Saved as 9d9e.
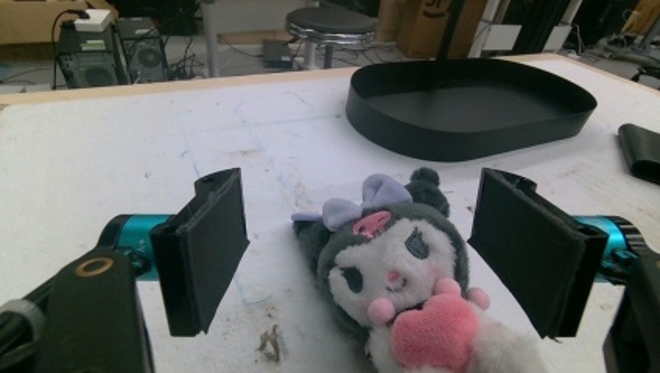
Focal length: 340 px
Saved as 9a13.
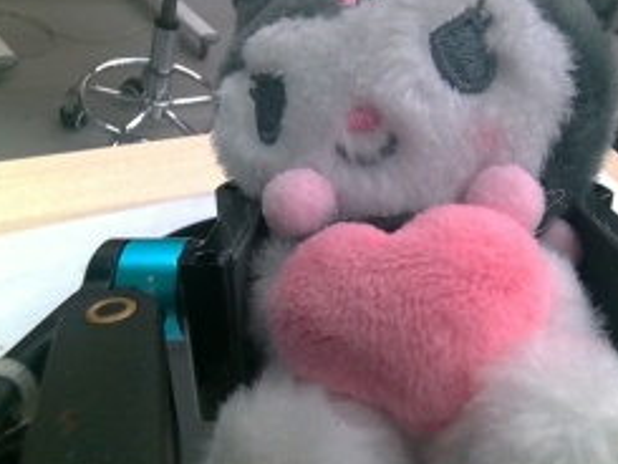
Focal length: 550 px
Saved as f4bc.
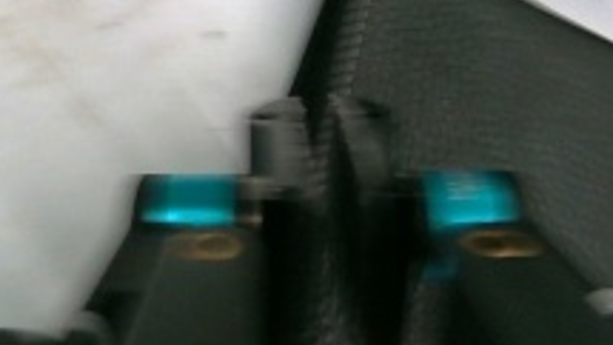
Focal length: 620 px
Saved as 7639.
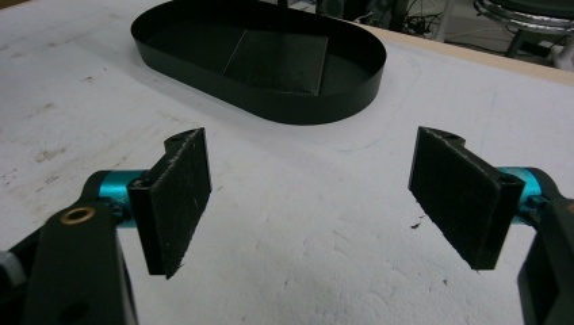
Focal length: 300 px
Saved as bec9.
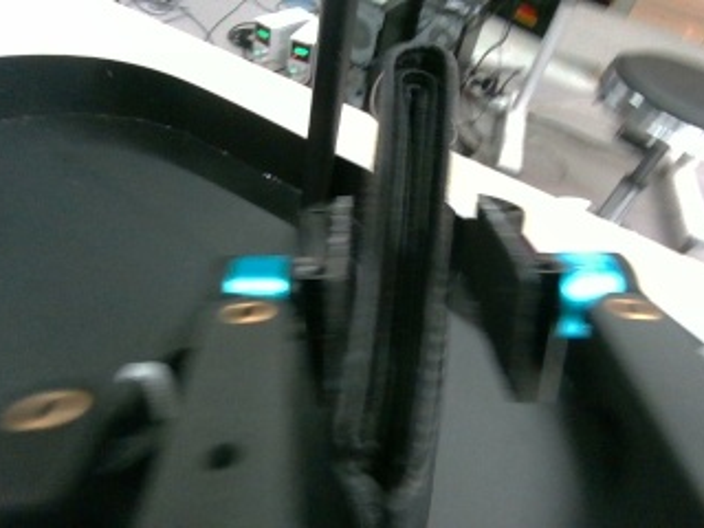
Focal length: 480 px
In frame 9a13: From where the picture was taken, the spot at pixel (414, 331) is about 67 millimeters away.
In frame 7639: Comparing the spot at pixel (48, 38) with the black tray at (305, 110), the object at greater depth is the spot at pixel (48, 38).
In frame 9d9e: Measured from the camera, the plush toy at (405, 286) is 134 millimeters away.
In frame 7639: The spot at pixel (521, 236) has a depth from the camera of 176 millimeters.
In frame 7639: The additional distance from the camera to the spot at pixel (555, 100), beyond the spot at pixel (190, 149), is 172 millimeters.
